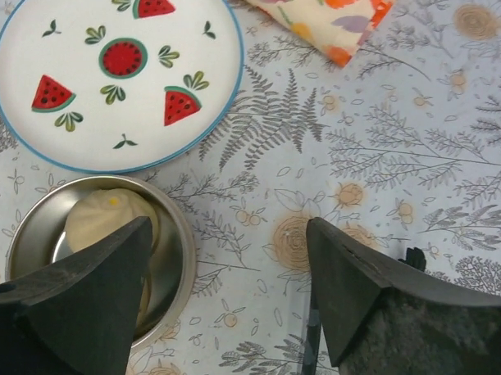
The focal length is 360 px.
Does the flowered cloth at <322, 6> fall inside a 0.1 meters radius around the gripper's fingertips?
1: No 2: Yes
1
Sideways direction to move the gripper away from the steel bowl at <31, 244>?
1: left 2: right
2
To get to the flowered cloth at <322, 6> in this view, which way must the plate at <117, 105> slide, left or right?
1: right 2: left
1
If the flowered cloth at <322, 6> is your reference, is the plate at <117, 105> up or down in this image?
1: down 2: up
1
